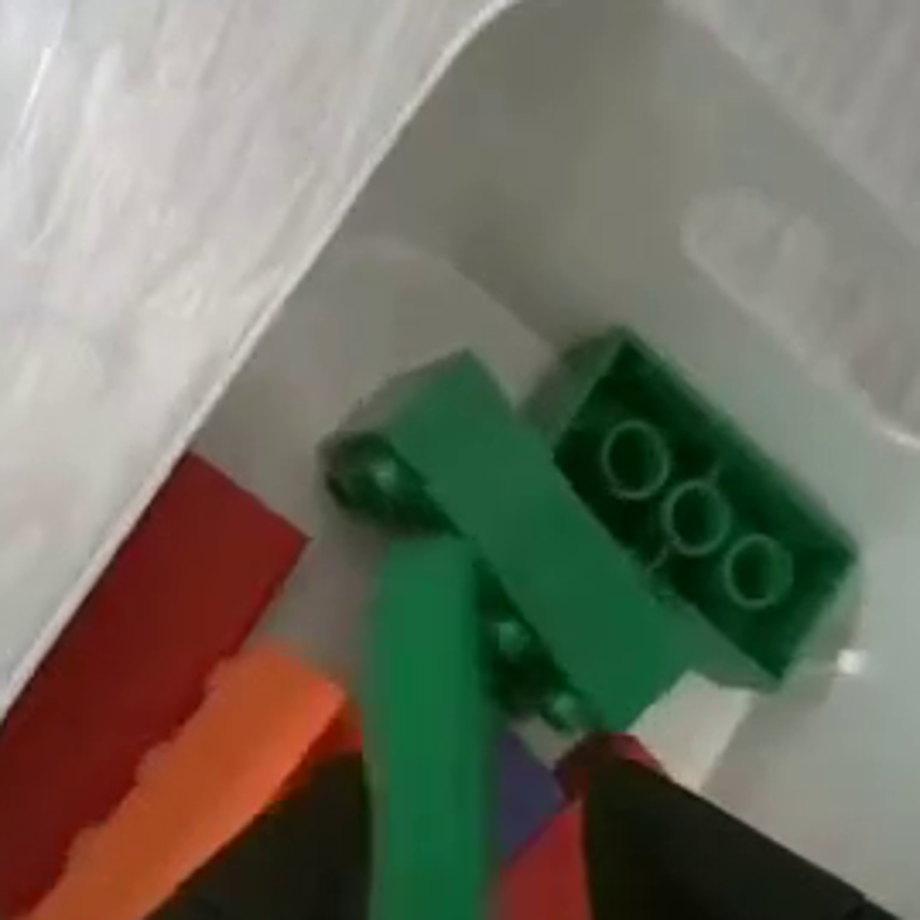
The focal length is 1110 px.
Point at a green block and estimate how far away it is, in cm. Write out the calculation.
Location: (733, 538)
Edges: (551, 378), (809, 637)
Span in the image = √((809 − 551)² + (637 − 378)²) = 366 px
Real span ≈ 6.9 cm
Distance = focal length × real span / span in the image = 1110 × 6.9 / 366 = 20.9 cm
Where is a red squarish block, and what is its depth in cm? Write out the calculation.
Location: (203, 562)
Edges: (49, 655), (168, 737)
Span in the image = √((168 − 49)² + (737 − 655)²) = 145 px
Real span ≈ 2.2 cm
Distance = focal length × real span / span in the image = 1110 × 2.2 / 145 = 16.8 cm
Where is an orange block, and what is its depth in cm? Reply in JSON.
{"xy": [271, 726], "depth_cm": 15.9}
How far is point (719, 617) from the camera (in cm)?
20.6
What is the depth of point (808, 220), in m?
0.149
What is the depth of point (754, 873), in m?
0.077
